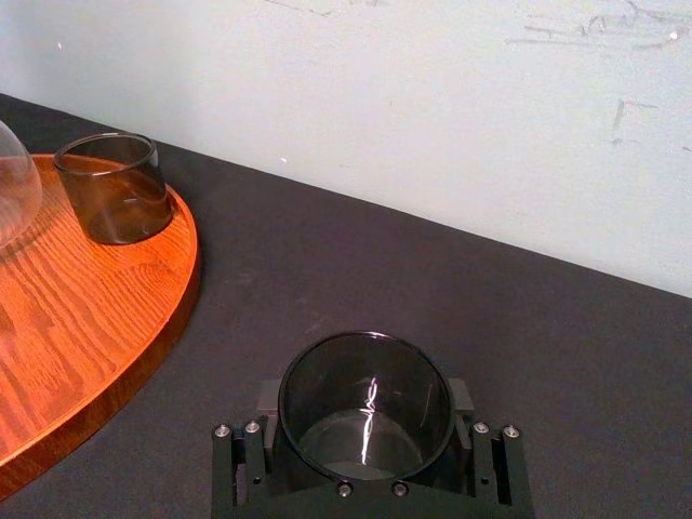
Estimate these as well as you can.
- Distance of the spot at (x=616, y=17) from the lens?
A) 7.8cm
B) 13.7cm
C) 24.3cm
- C)
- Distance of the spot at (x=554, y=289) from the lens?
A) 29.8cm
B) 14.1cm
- A)
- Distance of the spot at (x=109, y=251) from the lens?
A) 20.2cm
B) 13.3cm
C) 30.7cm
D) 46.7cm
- C)
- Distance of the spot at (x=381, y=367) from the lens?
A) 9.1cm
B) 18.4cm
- B)
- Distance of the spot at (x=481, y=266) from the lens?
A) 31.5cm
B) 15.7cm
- A)
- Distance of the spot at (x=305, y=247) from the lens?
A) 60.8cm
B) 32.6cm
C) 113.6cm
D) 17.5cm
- B)
